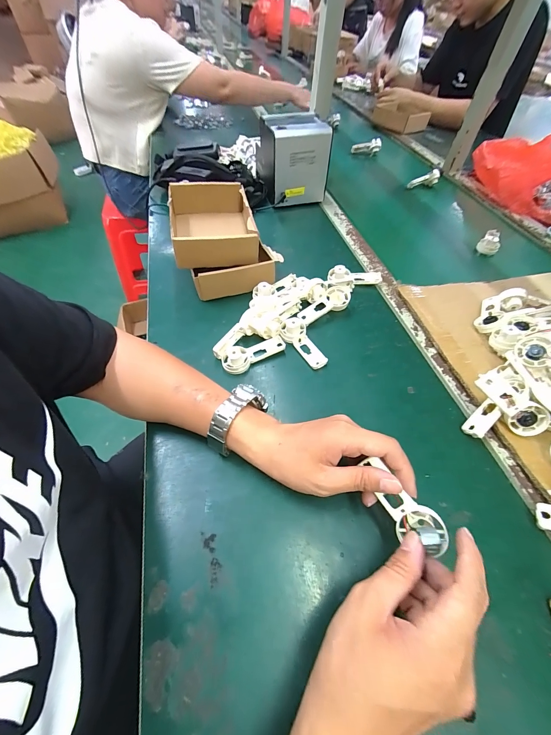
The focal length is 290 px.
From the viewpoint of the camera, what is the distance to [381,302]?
0.51 metres

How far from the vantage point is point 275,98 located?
3.174 feet

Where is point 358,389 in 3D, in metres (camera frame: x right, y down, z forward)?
(0.114, 0.031, 0.405)

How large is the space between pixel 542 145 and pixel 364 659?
1.09 metres

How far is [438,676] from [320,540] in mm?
136

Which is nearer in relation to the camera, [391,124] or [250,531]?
[250,531]

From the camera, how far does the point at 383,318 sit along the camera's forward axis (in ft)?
1.57

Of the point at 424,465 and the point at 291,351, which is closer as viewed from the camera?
the point at 424,465

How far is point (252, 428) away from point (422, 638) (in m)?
0.20

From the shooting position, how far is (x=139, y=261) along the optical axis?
62.94 inches

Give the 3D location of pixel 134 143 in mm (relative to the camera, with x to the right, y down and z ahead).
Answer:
(-474, -754, 987)

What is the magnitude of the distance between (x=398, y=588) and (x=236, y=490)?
17.3 centimetres

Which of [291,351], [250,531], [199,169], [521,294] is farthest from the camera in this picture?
[199,169]

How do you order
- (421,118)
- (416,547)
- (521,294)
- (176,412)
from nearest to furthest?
1. (416,547)
2. (176,412)
3. (521,294)
4. (421,118)

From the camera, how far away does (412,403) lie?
0.39 metres

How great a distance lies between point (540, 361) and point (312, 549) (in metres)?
0.35

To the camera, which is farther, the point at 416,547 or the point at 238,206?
the point at 238,206

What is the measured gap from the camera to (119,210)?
44.19 inches

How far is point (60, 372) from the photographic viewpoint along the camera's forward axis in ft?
0.93

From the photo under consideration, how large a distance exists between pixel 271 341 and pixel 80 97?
1.04 meters

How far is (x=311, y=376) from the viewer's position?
1.376 ft

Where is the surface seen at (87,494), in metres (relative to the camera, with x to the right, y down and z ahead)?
(-0.188, 0.127, 0.293)

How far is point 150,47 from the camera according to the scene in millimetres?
839
